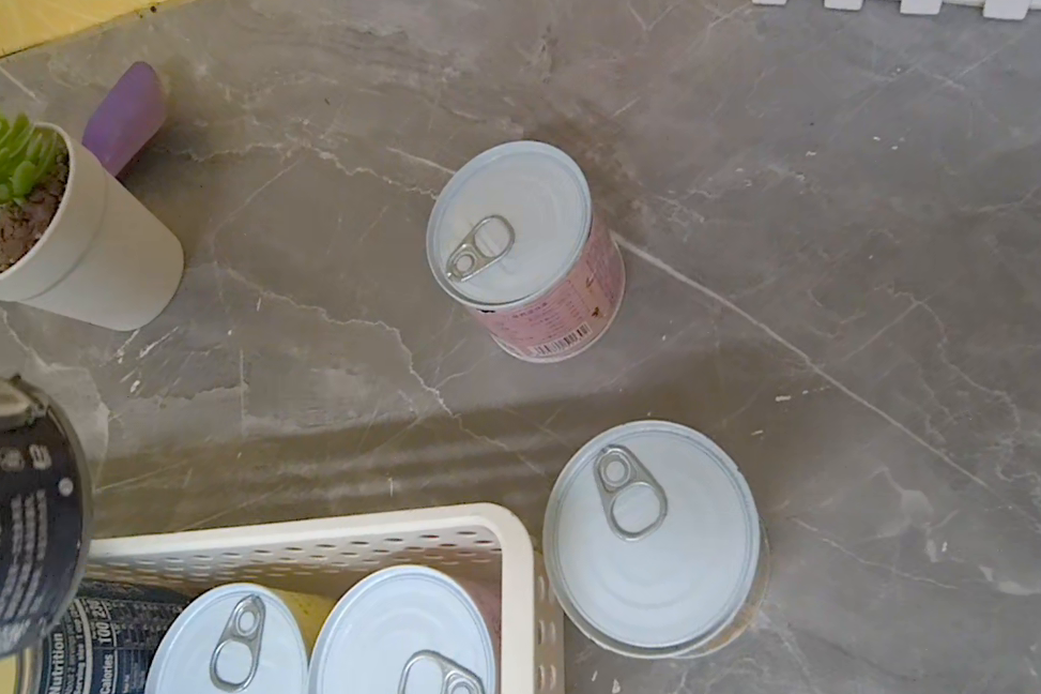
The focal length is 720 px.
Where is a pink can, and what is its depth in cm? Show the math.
Location: (519, 249)
Edges: (458, 172), (607, 327)
Size in the image = √((607 − 458)² + (327 − 172)²) = 215 px
True size ≈ 9.5 cm
Depth = focal length × true size / size in the image = 720 × 9.5 / 215 = 31.8 cm
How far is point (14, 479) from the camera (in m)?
0.174
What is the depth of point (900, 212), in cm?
32.5
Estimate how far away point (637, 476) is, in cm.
26.0
